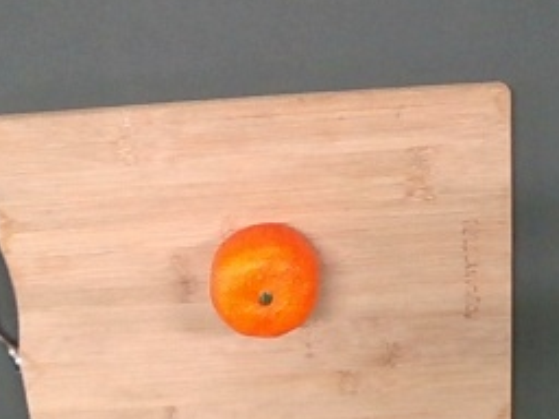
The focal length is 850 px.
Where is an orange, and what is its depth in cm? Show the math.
Position in the image: (263, 280)
Edge pixels: (265, 223), (265, 337)
Size in the image = 337 - 223 = 114 px
Actual size: about 6.9 cm
Distance = focal length * actual size / size in the image = 850 * 6.9 / 114 = 51.4 cm
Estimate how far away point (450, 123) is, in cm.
52.6
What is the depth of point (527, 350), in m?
0.579
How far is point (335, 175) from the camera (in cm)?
53.6
